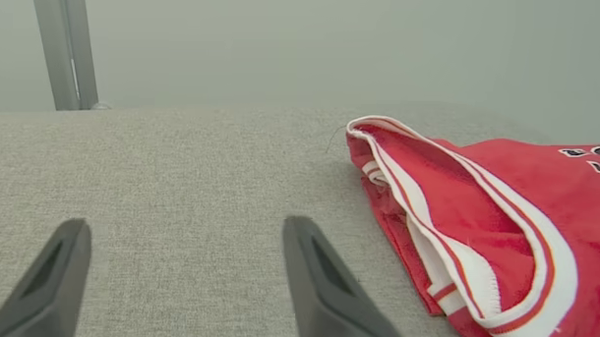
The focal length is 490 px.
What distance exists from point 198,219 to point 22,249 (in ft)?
0.340

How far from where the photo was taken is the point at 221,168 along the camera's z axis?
33.4 centimetres

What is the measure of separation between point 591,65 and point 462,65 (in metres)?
0.201

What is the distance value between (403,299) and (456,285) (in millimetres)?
26

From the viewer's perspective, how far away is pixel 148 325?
0.710 ft

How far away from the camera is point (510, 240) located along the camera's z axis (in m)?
0.279

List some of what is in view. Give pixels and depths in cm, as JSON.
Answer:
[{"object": "lettered garment", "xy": [523, 234], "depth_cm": 28.4}]

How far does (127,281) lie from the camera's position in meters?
0.235

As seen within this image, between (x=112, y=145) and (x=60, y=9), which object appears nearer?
(x=112, y=145)

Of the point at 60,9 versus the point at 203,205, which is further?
the point at 60,9

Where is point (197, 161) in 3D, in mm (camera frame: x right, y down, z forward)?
(-72, -5, 340)

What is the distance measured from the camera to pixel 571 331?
235 millimetres

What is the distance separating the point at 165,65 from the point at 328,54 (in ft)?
0.743

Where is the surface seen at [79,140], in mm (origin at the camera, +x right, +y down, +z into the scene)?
(-168, -22, 349)

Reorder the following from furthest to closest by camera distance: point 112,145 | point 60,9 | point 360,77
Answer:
point 360,77 > point 60,9 > point 112,145

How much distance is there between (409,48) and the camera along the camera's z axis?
0.742 meters

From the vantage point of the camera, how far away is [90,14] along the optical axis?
0.606 m

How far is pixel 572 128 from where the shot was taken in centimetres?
89.9
